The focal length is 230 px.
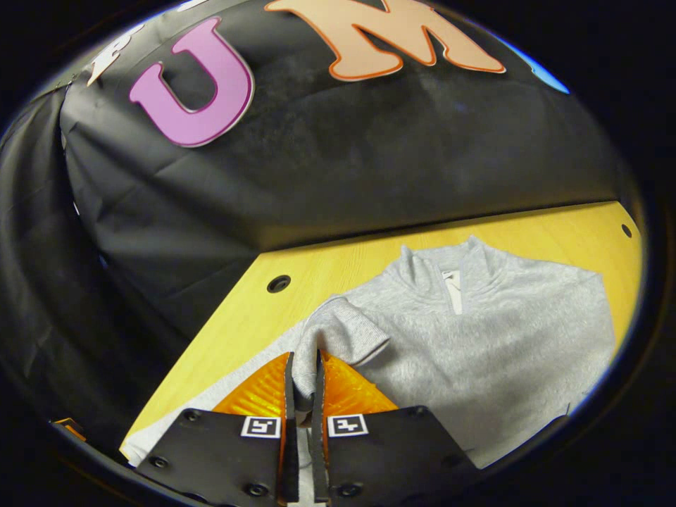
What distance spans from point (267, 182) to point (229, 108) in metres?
0.18

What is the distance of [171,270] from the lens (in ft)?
1.51

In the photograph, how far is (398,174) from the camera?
13.85 inches

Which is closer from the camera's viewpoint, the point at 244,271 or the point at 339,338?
the point at 339,338

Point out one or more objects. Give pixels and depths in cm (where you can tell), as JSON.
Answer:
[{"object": "yellow tabletop", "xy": [249, 317], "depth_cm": 35.5}, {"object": "grey zip-neck sweatshirt", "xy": [489, 331]}]

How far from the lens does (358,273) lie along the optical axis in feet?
1.24

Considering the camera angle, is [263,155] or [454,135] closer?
[454,135]

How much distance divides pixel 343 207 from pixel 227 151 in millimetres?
243

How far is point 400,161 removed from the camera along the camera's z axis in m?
0.34

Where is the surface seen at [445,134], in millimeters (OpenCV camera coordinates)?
(182, -217, 290)

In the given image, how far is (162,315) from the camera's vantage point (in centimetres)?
54.5

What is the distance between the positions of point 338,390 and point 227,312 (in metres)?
0.37

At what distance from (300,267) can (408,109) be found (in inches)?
15.08

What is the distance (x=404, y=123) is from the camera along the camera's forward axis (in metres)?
0.29

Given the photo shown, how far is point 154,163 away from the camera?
0.989 ft

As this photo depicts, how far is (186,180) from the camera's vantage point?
1.121 ft

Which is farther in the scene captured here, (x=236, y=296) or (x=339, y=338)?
(x=236, y=296)

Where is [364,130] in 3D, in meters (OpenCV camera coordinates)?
(0.049, -0.222, 0.312)
